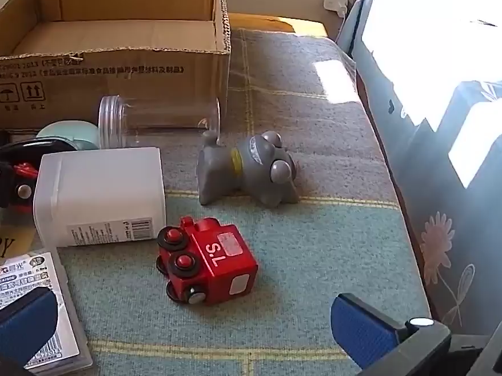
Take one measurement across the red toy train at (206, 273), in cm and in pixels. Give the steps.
Actual span ~ 5.5 cm
Endpoints: (206, 304), (208, 217)
Apparent span = sqrt((208 - 206)**2 + (304 - 217)**2) = 87 px
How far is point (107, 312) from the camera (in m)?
0.244
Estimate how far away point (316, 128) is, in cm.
38.1
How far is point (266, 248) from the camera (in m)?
0.282
